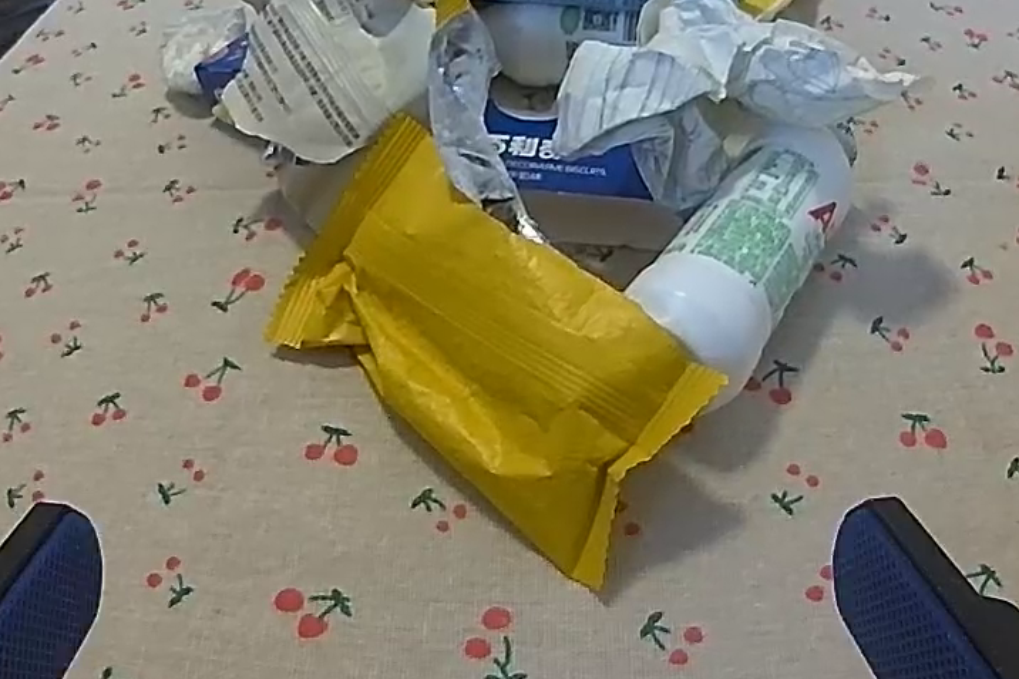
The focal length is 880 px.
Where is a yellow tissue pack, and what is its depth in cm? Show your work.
Location: (541, 385)
Endpoints: (426, 442), (569, 261)
Size in the image = √((569 − 426)² + (442 − 261)²) = 231 px
Actual size ≈ 5.4 cm
Distance from the camera = focal length × actual size ÷ size in the image = 880 × 5.4 ÷ 231 = 20.6 cm
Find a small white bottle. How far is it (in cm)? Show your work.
Location: (739, 262)
Endpoints: (706, 204), (800, 287)
Size in the image = √((800 − 706)² + (287 − 204)²) = 125 px
Actual size ≈ 3.2 cm
Distance from the camera = focal length × actual size ÷ size in the image = 880 × 3.2 ÷ 125 = 22.5 cm
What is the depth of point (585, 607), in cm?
17.9
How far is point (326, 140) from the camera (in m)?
0.26
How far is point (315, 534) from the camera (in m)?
0.20
